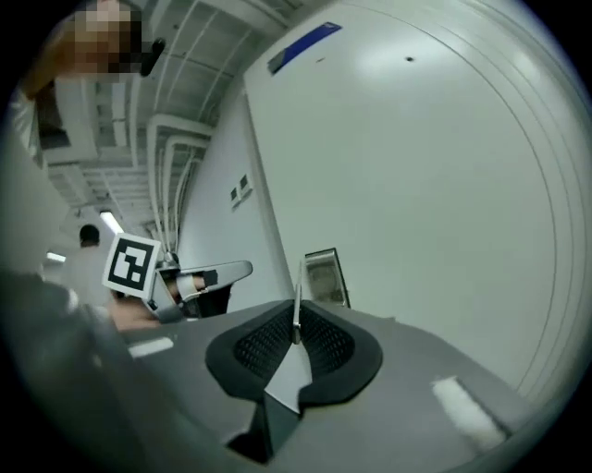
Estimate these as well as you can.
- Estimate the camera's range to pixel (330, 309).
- Roughly 0.086 meters.
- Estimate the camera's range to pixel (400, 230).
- Roughly 0.182 meters.
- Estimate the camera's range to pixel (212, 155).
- Roughly 0.841 meters.
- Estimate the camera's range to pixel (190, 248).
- Roughly 1.387 meters.
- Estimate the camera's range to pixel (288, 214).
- Roughly 0.303 meters.
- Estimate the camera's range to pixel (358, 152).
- Roughly 0.208 meters.
